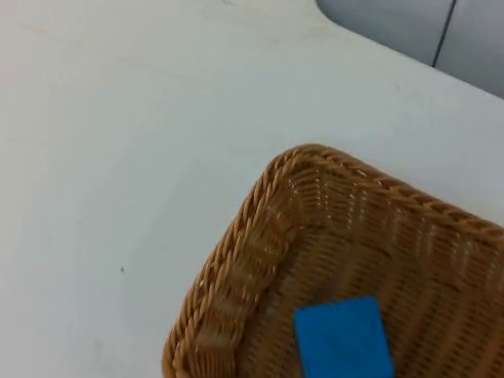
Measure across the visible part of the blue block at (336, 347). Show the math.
Physical span ≈ 5.0 cm
Opposite edges: (300, 355), (386, 338)
Span in the image = √((386 - 300)² + (355 - 338)²) = 88 px
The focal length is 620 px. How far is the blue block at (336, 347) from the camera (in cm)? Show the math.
Depth = focal length × physical span / span in the image = 620 × 5.0 / 88 = 35.2 cm
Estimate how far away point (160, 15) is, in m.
0.548
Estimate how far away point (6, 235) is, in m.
0.480
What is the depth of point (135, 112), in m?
0.513
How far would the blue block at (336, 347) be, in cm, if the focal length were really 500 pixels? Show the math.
Depth = focal length × physical span / span in the image = 500 × 5.0 / 88 = 28.4 cm
